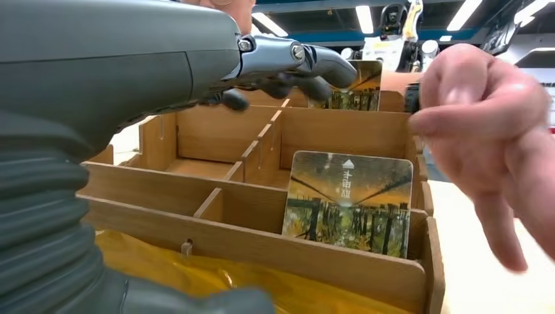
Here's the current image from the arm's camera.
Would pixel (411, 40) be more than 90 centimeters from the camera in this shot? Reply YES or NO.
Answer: YES
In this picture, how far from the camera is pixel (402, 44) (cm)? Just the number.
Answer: 209
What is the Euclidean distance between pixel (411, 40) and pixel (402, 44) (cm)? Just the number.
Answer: 8
